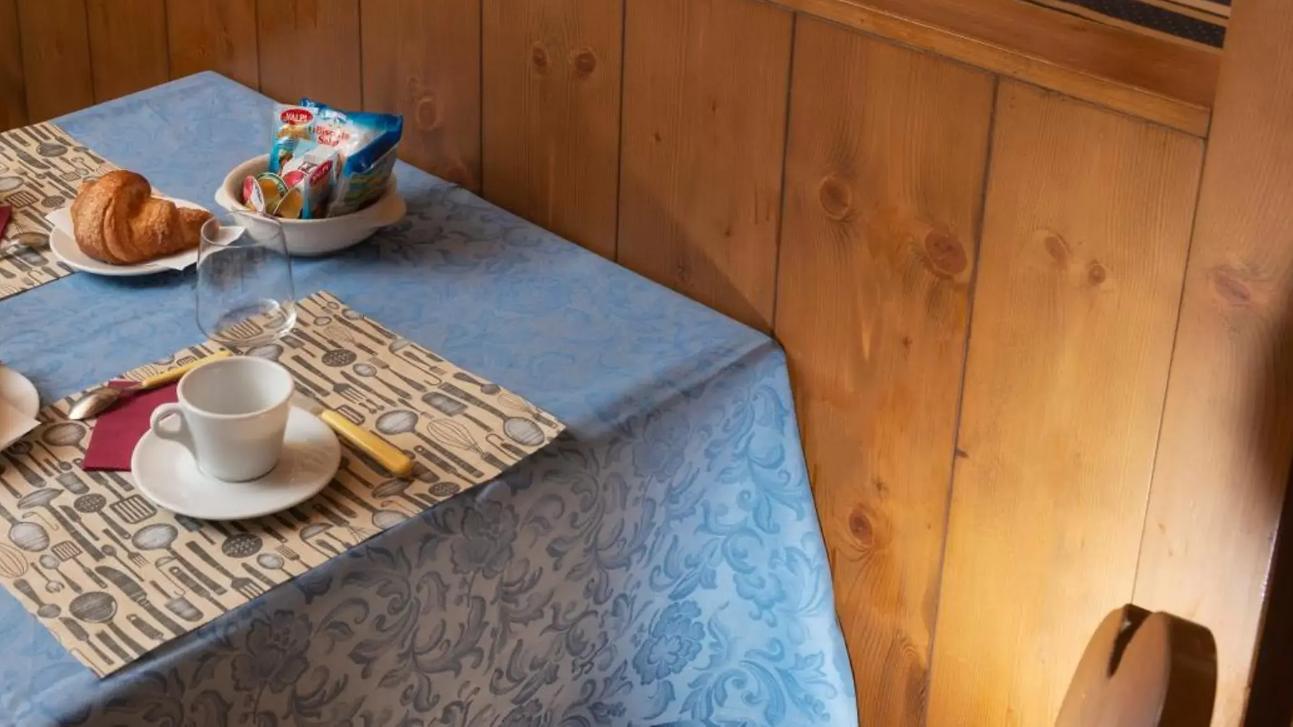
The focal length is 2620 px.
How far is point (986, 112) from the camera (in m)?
2.057
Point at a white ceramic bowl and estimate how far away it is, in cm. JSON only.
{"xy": [311, 228], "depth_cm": 231.5}
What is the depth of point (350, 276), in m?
2.320
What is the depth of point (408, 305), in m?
2.274
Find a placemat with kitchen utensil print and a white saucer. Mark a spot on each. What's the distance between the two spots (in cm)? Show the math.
Placemat with kitchen utensil print: pixel (225, 568), depth: about 197.7 cm
White saucer: pixel (238, 498), depth: about 202.0 cm
Offset in the image plane: about 4.6 cm
Depth offset = 202.0 - 197.7 = 4.3 cm
Distance = sqrt(offset in the image plane^2 + depth offset^2) = sqrt(4.6^2 + 4.3^2) = 6.3 cm
